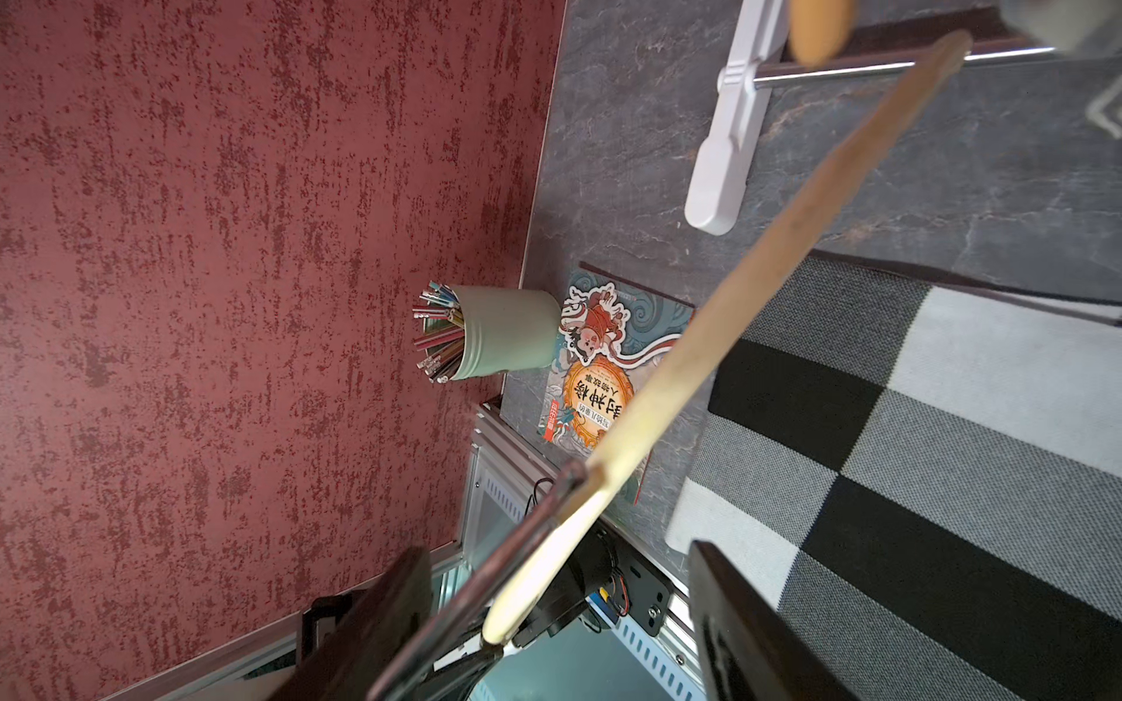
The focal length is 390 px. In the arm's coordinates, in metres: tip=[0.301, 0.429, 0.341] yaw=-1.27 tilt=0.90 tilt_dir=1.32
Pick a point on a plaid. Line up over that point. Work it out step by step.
Plaid: at (906, 480)
Going straight down, the gripper lands at: (852, 403)
Gap right in the picture: about 0.033 m
Gap up in the picture: about -0.050 m
Picture right, in the arm's axes = (cos(yaw), sin(yaw)) = (cos(-1.27), sin(-1.27)) = (0.296, -0.955)
Picture up, in the arm's axes = (-sin(yaw), cos(yaw)) = (0.955, 0.296)
Move = gap right * picture right + gap up * picture up = 0.033 * (0.296, -0.955) + (-0.050) * (0.955, 0.296) = (-0.038, -0.046) m
Goal = tip + move = (0.301, 0.429) + (-0.038, -0.046) = (0.263, 0.383) m
Distance to move = sqrt((-0.038)^2 + (-0.046)^2) = 0.060 m
Lined up already (within 0.02 m)? 0.060 >= 0.02, so no
